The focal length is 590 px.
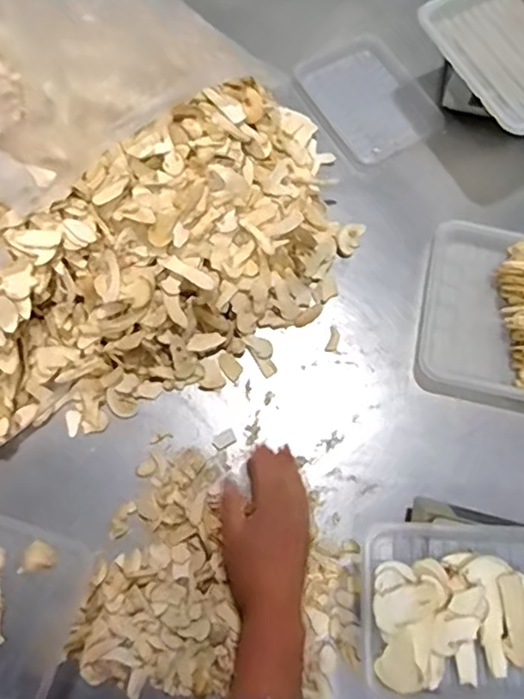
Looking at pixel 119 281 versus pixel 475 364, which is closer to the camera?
pixel 119 281

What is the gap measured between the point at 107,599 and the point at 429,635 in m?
0.302

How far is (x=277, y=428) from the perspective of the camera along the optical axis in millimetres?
651

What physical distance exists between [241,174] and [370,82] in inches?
10.97

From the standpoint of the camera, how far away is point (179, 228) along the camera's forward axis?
62.1cm

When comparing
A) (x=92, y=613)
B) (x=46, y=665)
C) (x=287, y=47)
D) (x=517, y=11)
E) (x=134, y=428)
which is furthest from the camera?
(x=287, y=47)

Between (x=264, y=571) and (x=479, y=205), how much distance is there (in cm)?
54.0

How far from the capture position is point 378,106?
79.2 centimetres

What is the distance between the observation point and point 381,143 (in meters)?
0.769

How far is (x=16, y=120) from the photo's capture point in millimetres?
580

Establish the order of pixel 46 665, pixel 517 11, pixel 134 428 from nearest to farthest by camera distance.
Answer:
pixel 46 665, pixel 134 428, pixel 517 11

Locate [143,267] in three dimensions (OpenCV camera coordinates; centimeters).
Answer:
(-12.7, -8.7, 63.4)

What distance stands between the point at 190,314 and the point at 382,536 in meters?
0.294

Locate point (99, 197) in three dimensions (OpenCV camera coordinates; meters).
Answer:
(-0.161, -0.151, 0.588)

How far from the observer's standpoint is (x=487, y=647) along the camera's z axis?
0.484 metres

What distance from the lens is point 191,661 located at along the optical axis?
22.30 inches

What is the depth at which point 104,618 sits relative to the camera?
577 millimetres

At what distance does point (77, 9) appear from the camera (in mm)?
648

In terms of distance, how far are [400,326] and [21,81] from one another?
1.592ft

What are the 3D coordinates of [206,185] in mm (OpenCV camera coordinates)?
(-58, -172, 617)

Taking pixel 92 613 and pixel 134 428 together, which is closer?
pixel 92 613

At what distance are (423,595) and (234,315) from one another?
34.3 cm

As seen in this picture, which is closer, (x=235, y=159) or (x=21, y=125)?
(x=21, y=125)
